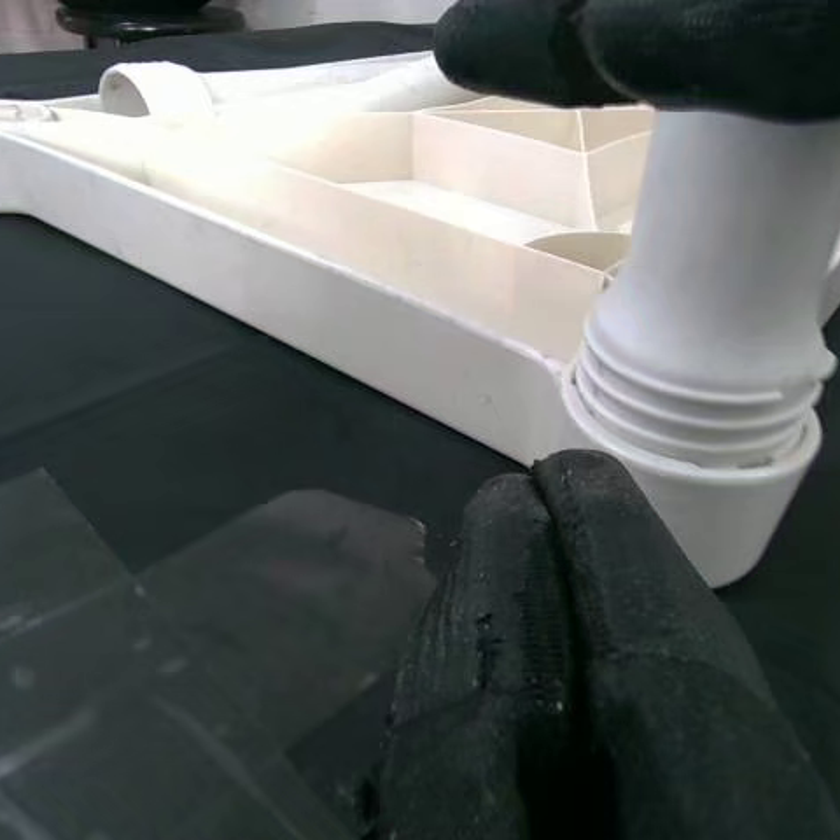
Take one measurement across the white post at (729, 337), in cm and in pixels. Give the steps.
Real span ≈ 4.4 cm
Opposite edges: (596, 311), (831, 357)
Span in pixels = √((831 − 596)² + (357 − 311)²) = 239 px
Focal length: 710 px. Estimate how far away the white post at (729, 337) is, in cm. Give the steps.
Depth = focal length × real span / span in pixels = 710 × 4.4 / 239 = 13.1 cm
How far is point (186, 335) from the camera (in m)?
0.215
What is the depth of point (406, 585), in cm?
14.2
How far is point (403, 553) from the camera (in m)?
0.150
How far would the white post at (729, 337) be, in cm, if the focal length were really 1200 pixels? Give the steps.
Depth = focal length × real span / span in pixels = 1200 × 4.4 / 239 = 22.1 cm
